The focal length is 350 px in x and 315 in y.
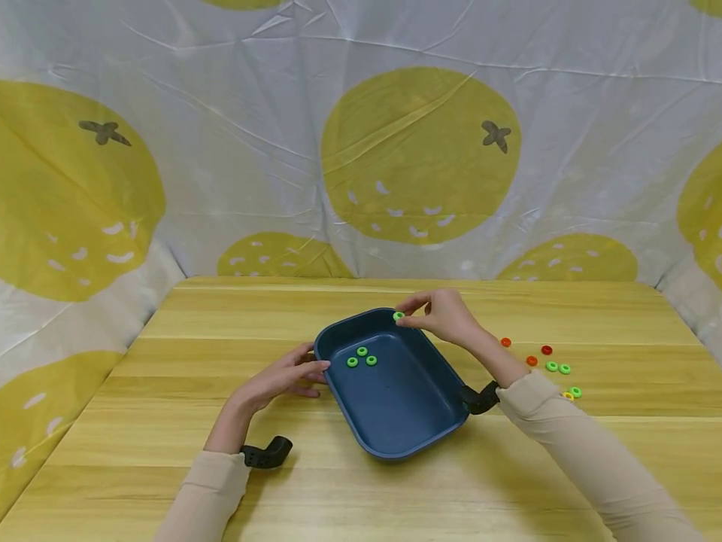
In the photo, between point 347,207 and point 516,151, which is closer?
point 516,151

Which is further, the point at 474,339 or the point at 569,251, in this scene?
the point at 569,251

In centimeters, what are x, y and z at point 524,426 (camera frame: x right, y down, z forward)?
(17.9, 18.8, 37.0)

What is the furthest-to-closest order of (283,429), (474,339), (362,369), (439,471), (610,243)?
(610,243)
(362,369)
(283,429)
(439,471)
(474,339)

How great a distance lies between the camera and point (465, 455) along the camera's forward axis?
47.3 cm

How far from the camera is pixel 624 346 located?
58.0 cm

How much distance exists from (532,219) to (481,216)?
0.10 meters

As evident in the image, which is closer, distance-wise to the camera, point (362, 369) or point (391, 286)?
point (362, 369)

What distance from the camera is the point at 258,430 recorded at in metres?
0.51

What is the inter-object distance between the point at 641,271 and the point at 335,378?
25.64 inches

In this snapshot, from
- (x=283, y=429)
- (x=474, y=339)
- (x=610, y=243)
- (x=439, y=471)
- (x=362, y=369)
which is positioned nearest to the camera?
(x=474, y=339)

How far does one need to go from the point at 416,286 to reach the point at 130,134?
0.57 metres

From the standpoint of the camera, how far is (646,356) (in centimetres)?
56.3

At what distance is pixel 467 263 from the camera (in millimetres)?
708

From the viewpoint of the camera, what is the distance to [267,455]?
44.1 centimetres

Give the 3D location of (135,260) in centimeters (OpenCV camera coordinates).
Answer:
(-39.3, -2.0, 67.2)

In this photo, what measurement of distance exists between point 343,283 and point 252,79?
424 mm

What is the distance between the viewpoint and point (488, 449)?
0.47 metres

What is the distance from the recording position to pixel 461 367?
0.54 metres

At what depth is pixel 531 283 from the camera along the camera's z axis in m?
0.72

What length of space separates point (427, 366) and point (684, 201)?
0.54 metres

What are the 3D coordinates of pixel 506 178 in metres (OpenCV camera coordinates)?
(0.246, -0.174, 0.580)

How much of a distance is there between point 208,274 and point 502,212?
2.013 ft
